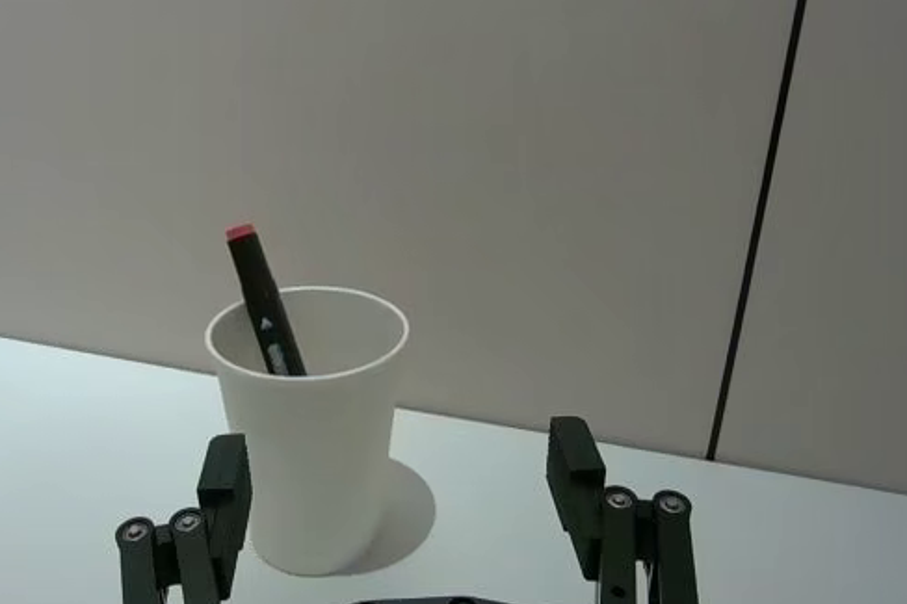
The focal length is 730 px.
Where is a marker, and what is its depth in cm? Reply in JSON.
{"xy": [262, 302], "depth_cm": 33.6}
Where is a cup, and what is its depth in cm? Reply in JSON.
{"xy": [316, 428], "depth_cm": 29.0}
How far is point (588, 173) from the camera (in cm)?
37.7
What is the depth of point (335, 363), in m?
0.361
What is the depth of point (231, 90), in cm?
42.0
